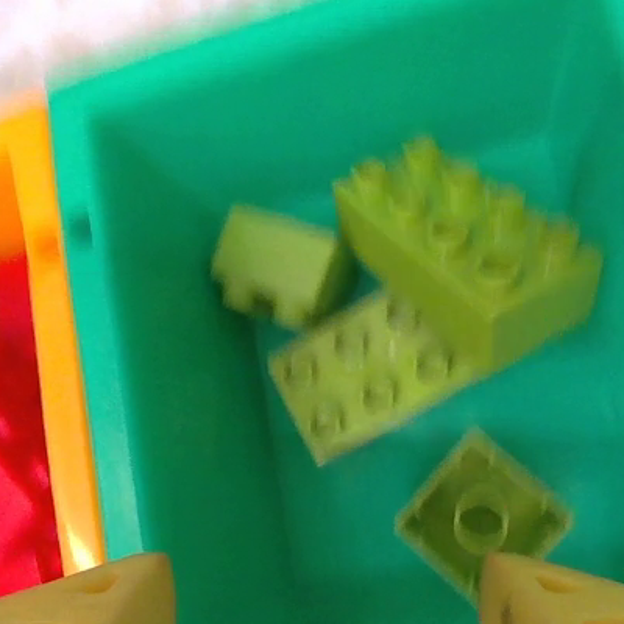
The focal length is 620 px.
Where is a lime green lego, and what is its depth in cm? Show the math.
Position in the image: (481, 506)
Edge pixels: (439, 571), (526, 471)
Apparent span = √((526 - 439)² + (571 - 471)²) = 133 px
Physical span ≈ 3.3 cm
Depth = focal length · physical span / apparent span = 620 · 3.3 / 133 = 15.4 cm
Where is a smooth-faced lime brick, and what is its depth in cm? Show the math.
Position in the image: (286, 269)
Edge pixels: (218, 248), (346, 291)
Apparent span = √((346 - 218)² + (291 - 248)²) = 135 px
Physical span ≈ 3.7 cm
Depth = focal length · physical span / apparent span = 620 · 3.7 / 135 = 17.0 cm
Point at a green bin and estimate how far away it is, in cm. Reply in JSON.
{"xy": [549, 77], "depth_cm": 14.1}
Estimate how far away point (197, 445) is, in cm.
14.1
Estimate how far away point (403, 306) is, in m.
0.16
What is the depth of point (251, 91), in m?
0.13
